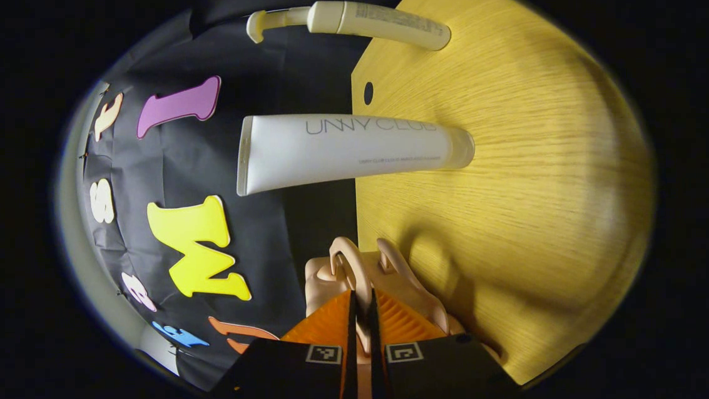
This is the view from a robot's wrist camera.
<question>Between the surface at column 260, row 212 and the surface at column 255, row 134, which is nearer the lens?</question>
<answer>the surface at column 255, row 134</answer>
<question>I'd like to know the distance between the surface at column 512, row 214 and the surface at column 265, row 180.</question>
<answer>13.9 cm</answer>
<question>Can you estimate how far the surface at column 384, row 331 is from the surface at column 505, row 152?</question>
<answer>13.3 cm</answer>
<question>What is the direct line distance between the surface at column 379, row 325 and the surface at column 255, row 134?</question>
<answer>12.5 cm</answer>
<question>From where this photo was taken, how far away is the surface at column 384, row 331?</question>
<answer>7.6 cm</answer>
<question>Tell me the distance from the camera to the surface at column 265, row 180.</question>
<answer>8.9 cm</answer>
